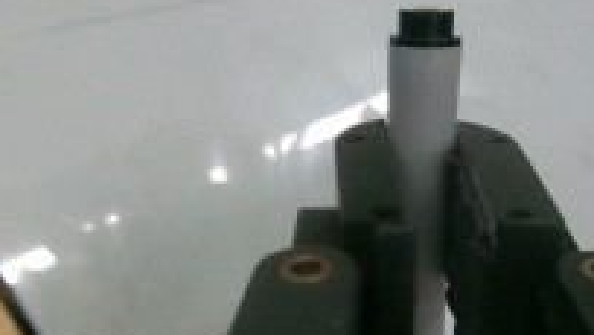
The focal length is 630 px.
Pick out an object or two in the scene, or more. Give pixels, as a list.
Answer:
- white marker (420,199)

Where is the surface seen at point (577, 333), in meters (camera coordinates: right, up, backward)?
(0.032, -0.019, -0.068)

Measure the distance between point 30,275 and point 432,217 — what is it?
9.6cm

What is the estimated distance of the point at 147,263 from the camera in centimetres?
15.9

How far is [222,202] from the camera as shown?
0.17 m

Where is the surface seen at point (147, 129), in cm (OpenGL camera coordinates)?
(-3.7, 0.9, -16.6)

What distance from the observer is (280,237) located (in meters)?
0.17

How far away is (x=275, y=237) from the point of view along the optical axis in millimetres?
169

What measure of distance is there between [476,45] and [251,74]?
7.3cm

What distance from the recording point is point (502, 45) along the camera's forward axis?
20.2 centimetres

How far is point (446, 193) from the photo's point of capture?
0.11m

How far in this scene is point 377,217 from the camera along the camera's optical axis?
88mm

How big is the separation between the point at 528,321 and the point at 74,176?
114 millimetres

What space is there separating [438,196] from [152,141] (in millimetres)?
84

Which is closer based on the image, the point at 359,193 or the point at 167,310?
the point at 359,193

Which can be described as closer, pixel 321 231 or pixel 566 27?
pixel 321 231

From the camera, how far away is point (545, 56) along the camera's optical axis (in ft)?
0.68

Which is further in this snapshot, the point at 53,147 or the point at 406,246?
the point at 53,147
